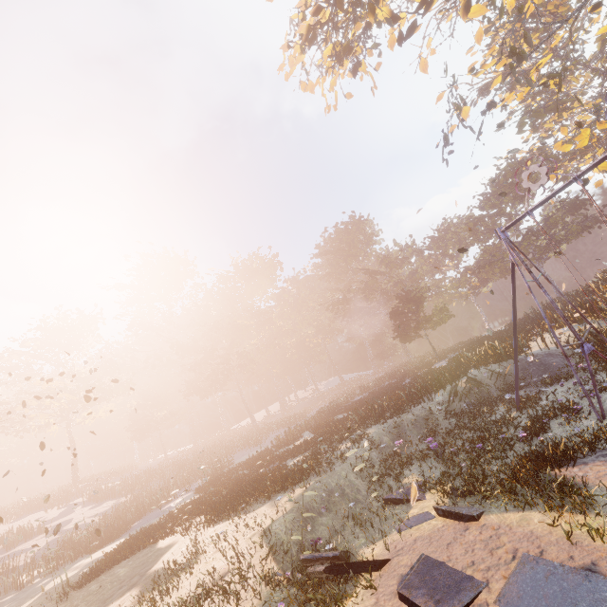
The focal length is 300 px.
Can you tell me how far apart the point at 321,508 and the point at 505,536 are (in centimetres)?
584

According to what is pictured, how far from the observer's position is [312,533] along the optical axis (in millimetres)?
9477

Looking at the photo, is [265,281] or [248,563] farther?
[265,281]

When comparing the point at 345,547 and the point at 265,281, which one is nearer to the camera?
the point at 345,547

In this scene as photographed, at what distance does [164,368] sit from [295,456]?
52.6m

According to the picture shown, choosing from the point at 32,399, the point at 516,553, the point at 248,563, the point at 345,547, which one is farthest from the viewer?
the point at 32,399

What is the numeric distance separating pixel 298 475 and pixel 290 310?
52.5 meters

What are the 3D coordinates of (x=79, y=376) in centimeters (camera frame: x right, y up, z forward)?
(-3157, -1021, 4272)

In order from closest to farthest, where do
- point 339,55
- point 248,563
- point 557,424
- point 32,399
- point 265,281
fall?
point 248,563, point 557,424, point 339,55, point 32,399, point 265,281

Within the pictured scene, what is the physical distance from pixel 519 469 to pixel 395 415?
28.9 ft

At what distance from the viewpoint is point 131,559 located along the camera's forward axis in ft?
44.6

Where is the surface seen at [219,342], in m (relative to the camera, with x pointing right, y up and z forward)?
(-15.56, -7.29, 56.25)

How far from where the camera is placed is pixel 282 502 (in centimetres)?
1104

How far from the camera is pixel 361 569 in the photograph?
666 cm

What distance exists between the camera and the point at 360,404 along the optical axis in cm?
2559

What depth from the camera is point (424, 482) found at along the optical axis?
9312 millimetres

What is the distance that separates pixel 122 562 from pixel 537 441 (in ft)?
57.2

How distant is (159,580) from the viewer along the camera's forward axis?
10.3 m

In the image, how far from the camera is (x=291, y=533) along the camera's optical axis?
8.90 metres

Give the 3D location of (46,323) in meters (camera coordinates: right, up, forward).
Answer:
(-36.74, -2.92, 43.47)

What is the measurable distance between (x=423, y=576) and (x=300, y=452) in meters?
13.6

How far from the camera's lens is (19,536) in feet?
43.0

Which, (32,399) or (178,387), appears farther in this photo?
(178,387)
